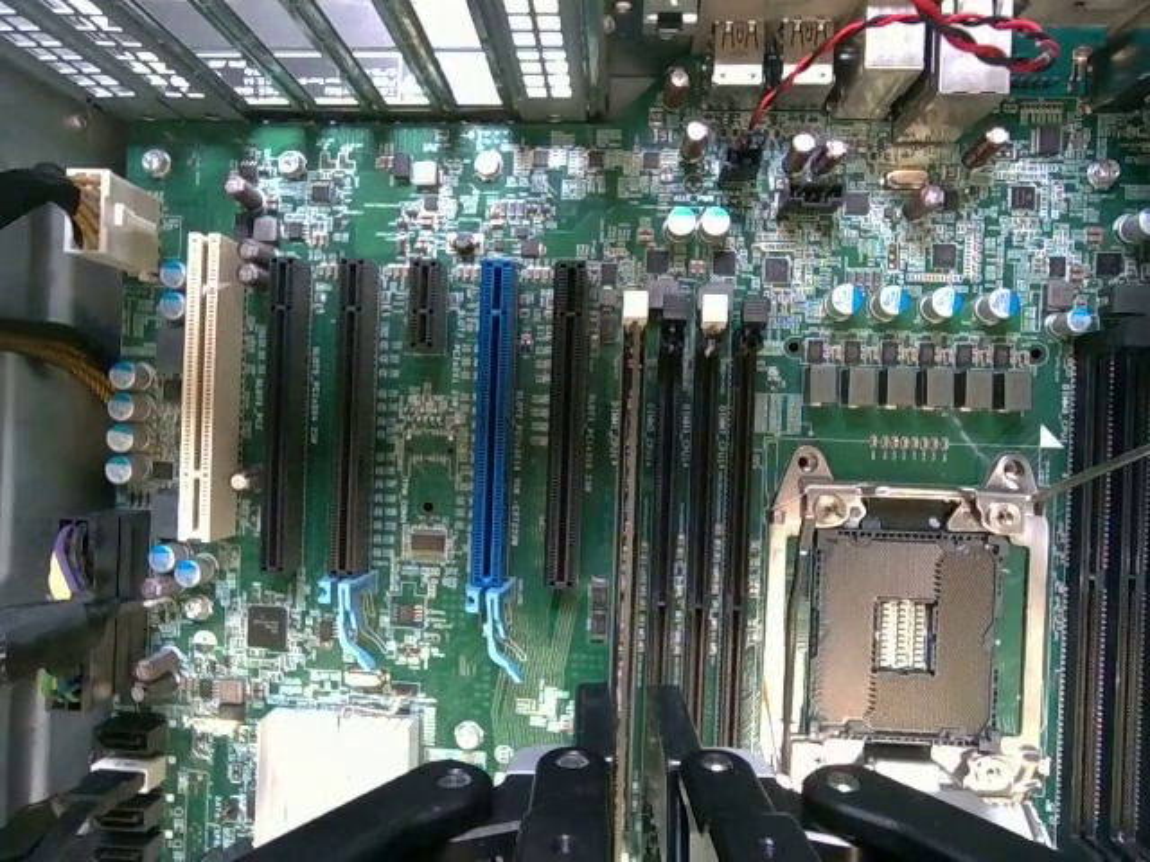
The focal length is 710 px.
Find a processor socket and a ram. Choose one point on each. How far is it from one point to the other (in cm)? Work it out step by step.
Processor socket: pixel (908, 638), depth ≈ 19.6 cm
Ram: pixel (631, 521), depth ≈ 19.6 cm
Offset across the image ≈ 8.4 cm
Depth offset = 19.6 - 19.6 = 0.0 cm
Total distance = √(offset across the image² + depth offset²) = √(8.4² + 0.0²) = 8.4 cm
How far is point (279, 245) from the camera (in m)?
0.21
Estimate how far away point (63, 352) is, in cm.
19.3
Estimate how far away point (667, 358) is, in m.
0.20
